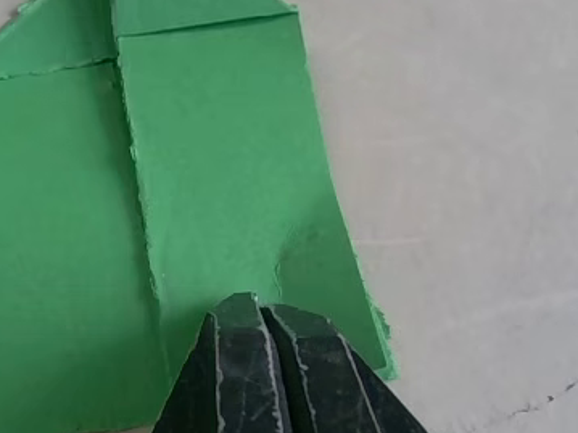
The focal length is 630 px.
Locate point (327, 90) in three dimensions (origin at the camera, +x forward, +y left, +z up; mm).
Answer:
(130, -7, 25)

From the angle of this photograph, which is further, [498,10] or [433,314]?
[498,10]

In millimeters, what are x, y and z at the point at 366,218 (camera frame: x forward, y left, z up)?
(117, -14, 0)

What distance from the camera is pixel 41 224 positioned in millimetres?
108

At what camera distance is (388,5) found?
0.147 m

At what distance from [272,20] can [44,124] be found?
5.3cm

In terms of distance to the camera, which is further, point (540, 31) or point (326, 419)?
point (540, 31)

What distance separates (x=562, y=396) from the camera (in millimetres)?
106

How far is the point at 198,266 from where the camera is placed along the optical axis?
0.352 feet

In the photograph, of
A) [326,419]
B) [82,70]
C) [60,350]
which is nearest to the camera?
[326,419]

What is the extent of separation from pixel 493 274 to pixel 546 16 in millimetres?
70

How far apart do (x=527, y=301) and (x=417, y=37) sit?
2.47 inches

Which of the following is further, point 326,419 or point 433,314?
point 433,314

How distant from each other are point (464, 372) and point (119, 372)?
0.183ft

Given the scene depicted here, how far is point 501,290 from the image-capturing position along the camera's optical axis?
0.374 ft

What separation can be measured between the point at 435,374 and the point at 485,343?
0.011 m

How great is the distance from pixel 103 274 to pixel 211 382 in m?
0.045

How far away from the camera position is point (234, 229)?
11.1 centimetres

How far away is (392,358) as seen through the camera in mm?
104

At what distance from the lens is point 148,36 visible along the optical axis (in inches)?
5.15

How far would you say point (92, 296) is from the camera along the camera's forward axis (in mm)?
103

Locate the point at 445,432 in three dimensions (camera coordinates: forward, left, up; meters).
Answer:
(0.099, -0.024, -0.034)

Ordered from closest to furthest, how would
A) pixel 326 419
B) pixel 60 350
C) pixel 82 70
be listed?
pixel 326 419
pixel 60 350
pixel 82 70
